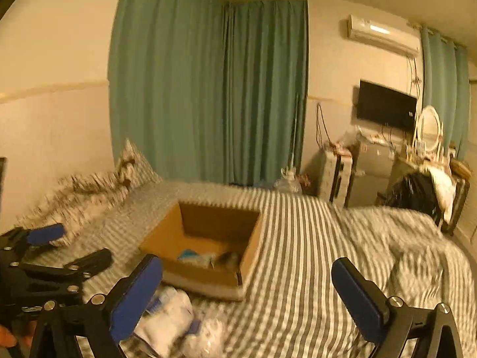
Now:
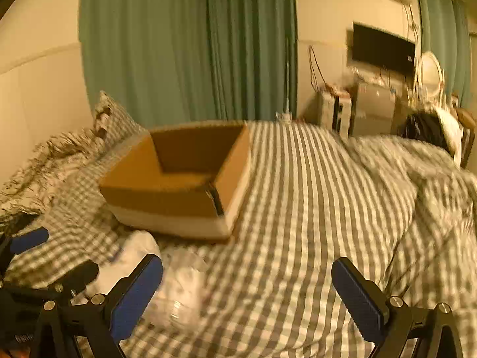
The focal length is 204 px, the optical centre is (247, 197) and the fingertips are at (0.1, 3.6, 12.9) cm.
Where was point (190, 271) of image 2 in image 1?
[215, 322]
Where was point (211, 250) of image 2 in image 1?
[228, 306]
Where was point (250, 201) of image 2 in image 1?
[259, 271]
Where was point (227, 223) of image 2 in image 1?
[243, 290]
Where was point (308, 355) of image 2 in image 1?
out of view
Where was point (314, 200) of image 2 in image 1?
[307, 272]
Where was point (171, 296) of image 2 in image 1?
[201, 338]
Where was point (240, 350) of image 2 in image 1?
out of view
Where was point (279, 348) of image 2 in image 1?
out of view
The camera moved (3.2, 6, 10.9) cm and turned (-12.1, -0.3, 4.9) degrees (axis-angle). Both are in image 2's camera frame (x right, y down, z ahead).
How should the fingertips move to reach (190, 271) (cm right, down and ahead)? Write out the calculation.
Match in image 1: (215, 322)
Lens distortion: noticeable, but triangulation still works here
With the camera's turn undone = (215, 322) rotated by (12.1, 0.3, -4.9) degrees = (227, 271)
Shift in x = 227 − 190 = 37 px
Pixels from centre = 227 − 247 = -20 px
Depth = (focal length × move right − pixels from centre × move ahead) / shift = (204 × 3.2 − (-20) × 10.9) / 37 = (652.8 − (-218)) / 37 = 870.8 / 37 = 23.5 cm
Right of the camera ≈ -7.1 cm
Down from the camera ≈ 9.2 cm
Offset = (right, down, depth) − fingertips = (-7.1, 9.2, 23.5) − (0.1, 3.6, 12.9) = (-7.2, 5.6, 10.6) cm
Would the fingertips close on that exact spot? no
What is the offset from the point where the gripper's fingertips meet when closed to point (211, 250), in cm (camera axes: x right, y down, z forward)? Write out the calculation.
Match in image 1: (228, 306)
Lens distortion: noticeable, but triangulation still works here
With the camera's turn undone = (228, 306) rotated by (12.1, 0.3, -4.9) degrees = (237, 257)
Shift in x = 237 − 211 = 26 px
Pixels from centre = 237 − 247 = -10 px
Depth = (focal length × move right − pixels from centre × move ahead) / shift = (204 × 3.2 − (-10) × 10.9) / 26 = (652.8 − (-109)) / 26 = 761.8 / 26 = 29.3 cm
Right of the camera ≈ -5.4 cm
Down from the camera ≈ 7.8 cm
Offset = (right, down, depth) − fingertips = (-5.4, 7.8, 29.3) − (0.1, 3.6, 12.9) = (-5.5, 4.2, 16.4) cm
Would the fingertips close on that exact spot? no
